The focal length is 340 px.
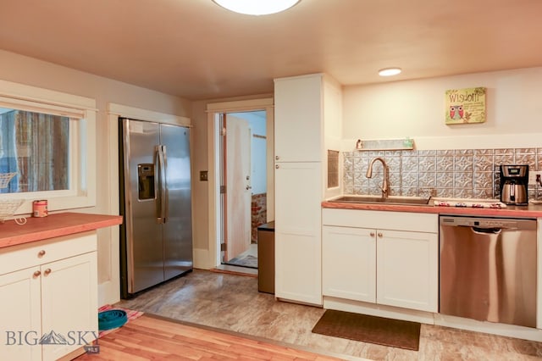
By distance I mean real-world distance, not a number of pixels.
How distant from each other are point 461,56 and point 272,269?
2397 millimetres

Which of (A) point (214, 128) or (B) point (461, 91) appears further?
(A) point (214, 128)

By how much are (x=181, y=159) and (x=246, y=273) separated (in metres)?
1.50

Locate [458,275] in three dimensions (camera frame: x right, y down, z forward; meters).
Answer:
(1.41, 0.72, 2.58)

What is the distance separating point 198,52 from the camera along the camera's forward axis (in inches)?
95.7

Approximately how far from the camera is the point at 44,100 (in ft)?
8.57

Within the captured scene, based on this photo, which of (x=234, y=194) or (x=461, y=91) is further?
(x=234, y=194)

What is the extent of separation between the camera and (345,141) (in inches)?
141

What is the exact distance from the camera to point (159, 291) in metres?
3.42

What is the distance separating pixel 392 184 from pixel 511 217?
1.11m

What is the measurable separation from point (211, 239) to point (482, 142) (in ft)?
9.89

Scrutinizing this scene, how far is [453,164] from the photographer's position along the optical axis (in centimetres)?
316

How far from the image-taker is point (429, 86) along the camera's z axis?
3.21m

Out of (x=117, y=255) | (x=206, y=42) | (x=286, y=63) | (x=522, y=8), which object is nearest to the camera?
(x=522, y=8)

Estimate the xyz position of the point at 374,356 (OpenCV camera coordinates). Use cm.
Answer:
(68, 115, 225)

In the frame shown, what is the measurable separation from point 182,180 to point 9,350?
2307 mm

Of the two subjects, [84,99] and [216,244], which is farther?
[216,244]

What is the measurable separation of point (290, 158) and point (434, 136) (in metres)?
1.38

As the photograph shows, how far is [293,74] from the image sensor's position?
3016mm

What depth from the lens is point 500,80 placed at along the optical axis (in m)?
3.00

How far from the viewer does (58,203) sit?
2711 mm

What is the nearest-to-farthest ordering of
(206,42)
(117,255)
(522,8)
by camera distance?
1. (522,8)
2. (206,42)
3. (117,255)

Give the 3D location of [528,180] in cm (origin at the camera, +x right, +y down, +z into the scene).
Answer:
(218, 0, 291)
